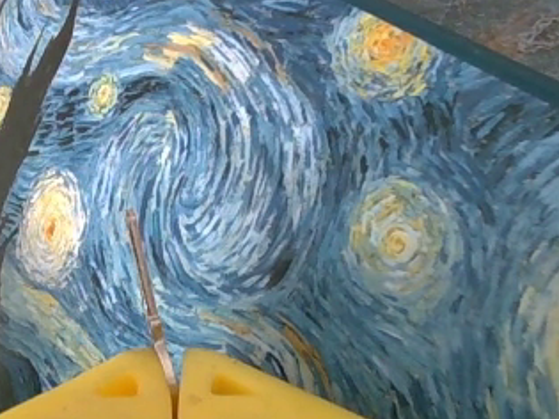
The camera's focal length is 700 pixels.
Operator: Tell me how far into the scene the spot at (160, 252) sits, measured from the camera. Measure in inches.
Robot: roughly 4.6 in
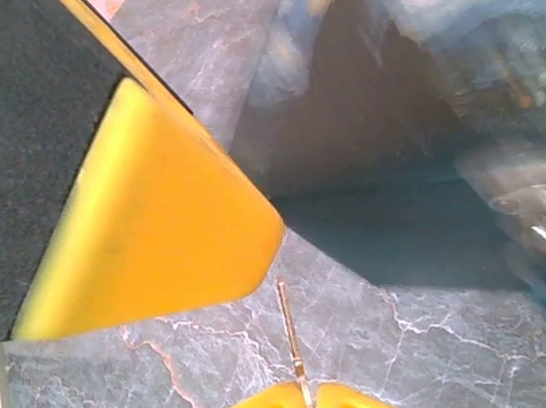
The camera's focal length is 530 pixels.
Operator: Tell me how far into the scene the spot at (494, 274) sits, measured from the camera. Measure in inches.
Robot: roughly 5.6 in
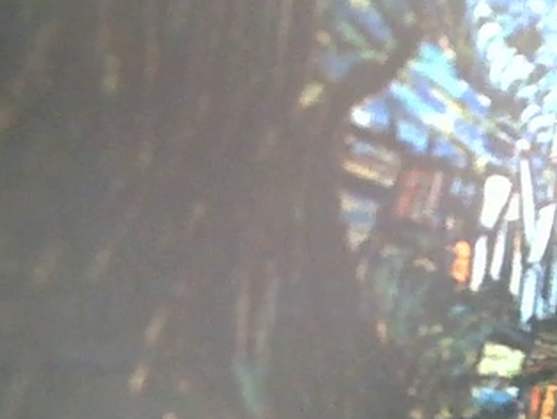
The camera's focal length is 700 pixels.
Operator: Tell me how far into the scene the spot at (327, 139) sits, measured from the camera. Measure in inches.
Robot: roughly 2.5 in
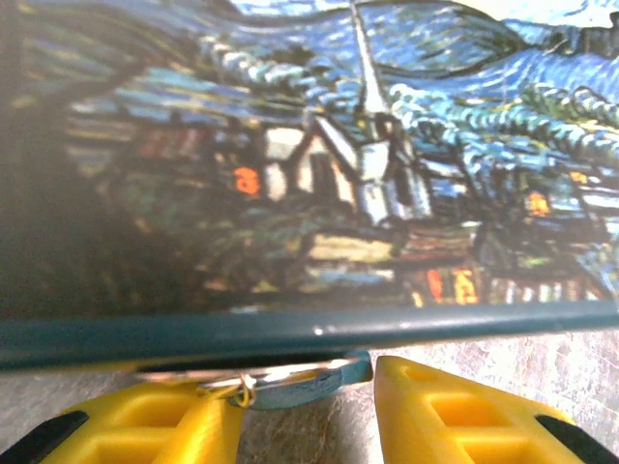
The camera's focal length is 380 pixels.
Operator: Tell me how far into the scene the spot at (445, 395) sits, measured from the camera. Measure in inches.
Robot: roughly 2.8 in
